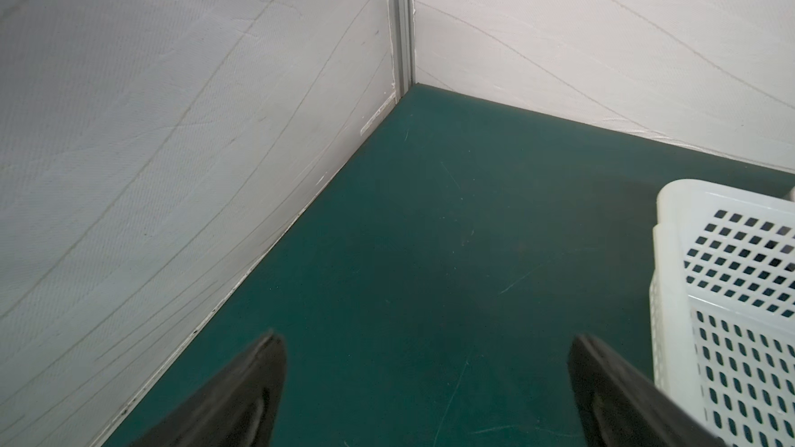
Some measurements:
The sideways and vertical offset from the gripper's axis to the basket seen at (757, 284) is 28.8 cm to the right and 10.7 cm down.
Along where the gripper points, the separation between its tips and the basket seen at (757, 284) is 13.4 cm.
